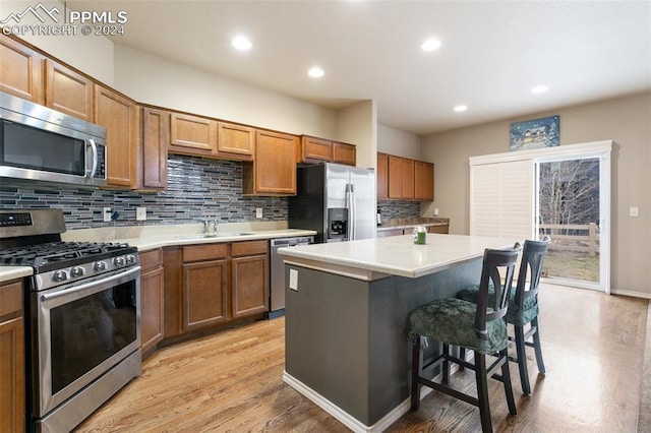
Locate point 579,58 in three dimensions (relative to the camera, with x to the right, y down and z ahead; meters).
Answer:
(2.61, -1.62, 3.19)

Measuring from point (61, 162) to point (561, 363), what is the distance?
12.8ft

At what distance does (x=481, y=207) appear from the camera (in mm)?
5637

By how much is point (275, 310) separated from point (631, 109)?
5409 millimetres

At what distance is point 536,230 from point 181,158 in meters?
5.35

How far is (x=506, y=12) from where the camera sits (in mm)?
2441

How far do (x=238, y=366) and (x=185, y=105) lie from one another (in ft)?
8.88

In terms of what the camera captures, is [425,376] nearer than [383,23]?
Yes

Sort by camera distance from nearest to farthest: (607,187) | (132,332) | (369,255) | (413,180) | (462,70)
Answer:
1. (369,255)
2. (132,332)
3. (462,70)
4. (607,187)
5. (413,180)

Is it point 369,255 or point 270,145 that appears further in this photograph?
point 270,145

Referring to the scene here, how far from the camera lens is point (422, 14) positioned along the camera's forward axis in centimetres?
247

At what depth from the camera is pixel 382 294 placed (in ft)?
5.54

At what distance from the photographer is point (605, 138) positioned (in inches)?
174

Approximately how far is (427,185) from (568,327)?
365 centimetres

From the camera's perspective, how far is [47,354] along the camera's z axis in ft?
5.15

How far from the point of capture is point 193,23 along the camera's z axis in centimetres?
261

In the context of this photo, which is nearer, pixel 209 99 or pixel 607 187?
pixel 209 99

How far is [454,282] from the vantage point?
2.34 m

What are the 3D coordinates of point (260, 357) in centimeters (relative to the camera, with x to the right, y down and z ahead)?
(-53, 115, 255)

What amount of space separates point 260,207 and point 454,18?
111 inches

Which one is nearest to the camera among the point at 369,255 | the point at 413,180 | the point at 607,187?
the point at 369,255

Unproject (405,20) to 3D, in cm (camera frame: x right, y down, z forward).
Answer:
(66, -161, 256)

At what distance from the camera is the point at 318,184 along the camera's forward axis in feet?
12.6
